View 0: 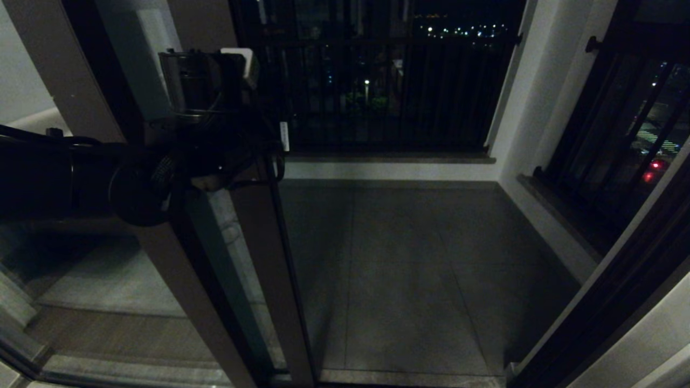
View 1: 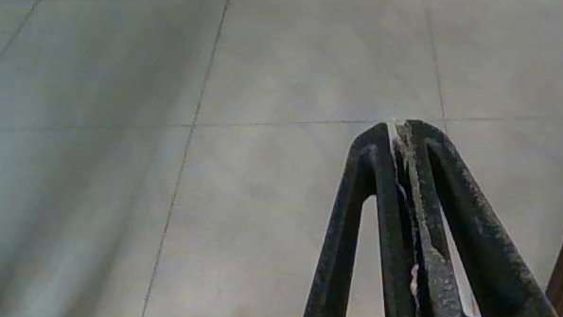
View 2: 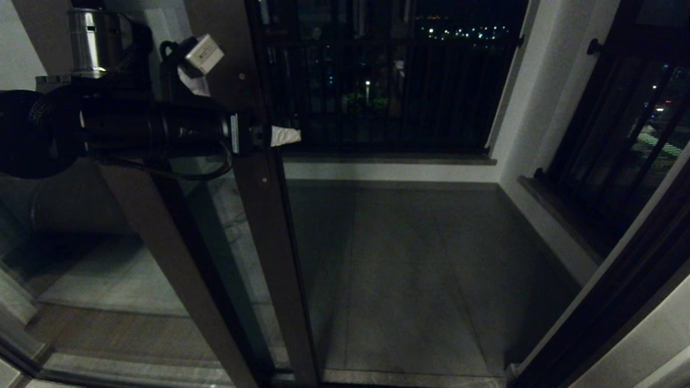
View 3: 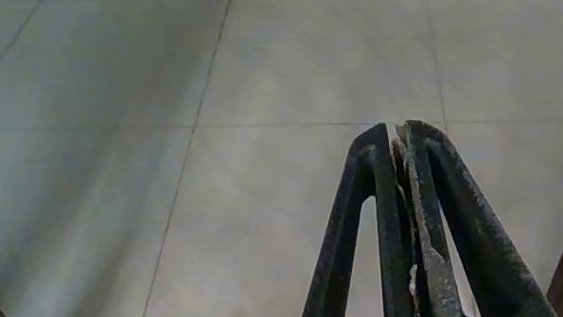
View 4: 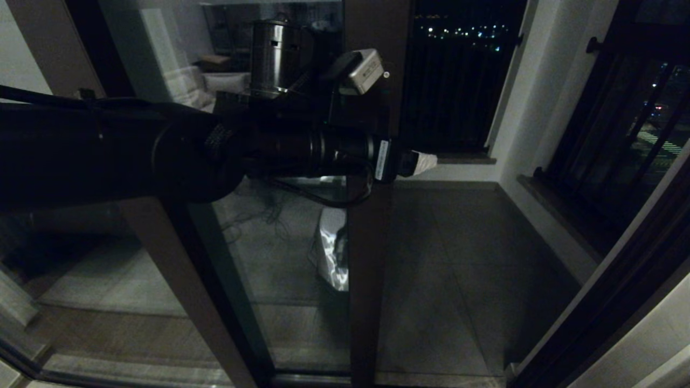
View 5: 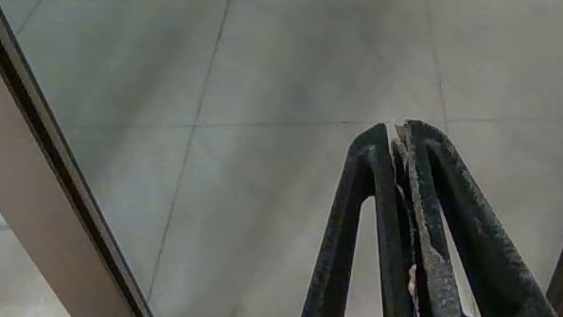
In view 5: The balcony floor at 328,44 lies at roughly 5 ft from the camera.
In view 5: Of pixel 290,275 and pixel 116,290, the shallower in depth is pixel 116,290.
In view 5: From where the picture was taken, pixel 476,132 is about 4 ft away.
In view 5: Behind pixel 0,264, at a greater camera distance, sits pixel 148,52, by 3 ft.
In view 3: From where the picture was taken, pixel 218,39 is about 5 ft away.
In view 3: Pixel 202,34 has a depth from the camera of 5 ft.
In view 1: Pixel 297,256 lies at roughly 4 ft from the camera.
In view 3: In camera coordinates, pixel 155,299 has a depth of 4 ft.
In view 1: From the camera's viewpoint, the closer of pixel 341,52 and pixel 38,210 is pixel 38,210.
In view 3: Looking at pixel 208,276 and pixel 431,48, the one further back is pixel 431,48.
